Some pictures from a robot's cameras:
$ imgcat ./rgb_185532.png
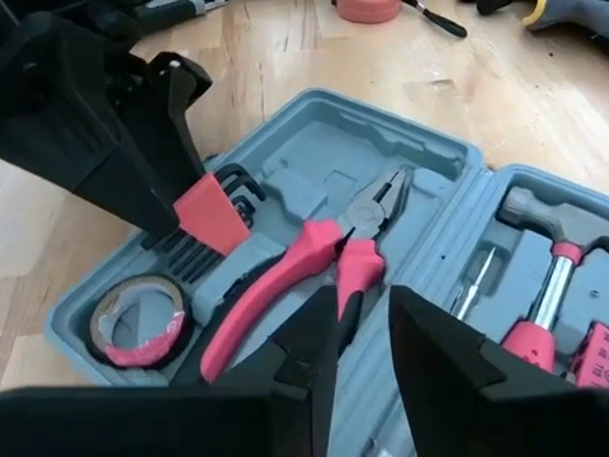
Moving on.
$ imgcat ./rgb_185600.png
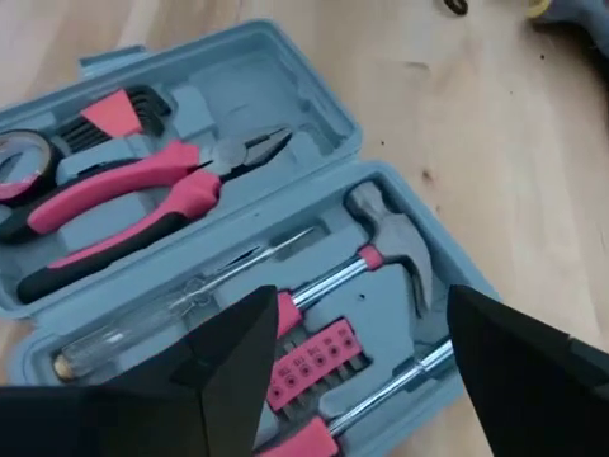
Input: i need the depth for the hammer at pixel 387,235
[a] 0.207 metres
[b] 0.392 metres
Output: a
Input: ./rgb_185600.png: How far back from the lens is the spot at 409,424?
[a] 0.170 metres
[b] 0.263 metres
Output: a
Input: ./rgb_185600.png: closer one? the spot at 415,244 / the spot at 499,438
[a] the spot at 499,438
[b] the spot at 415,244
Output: a
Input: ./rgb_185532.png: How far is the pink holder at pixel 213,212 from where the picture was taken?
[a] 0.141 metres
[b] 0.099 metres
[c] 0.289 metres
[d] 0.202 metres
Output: d
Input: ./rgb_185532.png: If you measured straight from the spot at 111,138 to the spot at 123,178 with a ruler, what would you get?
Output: 0.016 metres
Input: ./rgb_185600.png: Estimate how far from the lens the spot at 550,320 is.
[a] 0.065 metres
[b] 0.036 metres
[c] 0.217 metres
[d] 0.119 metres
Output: c
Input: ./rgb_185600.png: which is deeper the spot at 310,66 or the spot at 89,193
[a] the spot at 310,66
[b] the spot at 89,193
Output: a
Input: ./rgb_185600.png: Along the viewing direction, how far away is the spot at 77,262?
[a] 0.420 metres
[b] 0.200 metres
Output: b
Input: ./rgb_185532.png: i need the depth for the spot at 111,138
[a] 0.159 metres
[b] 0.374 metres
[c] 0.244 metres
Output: a
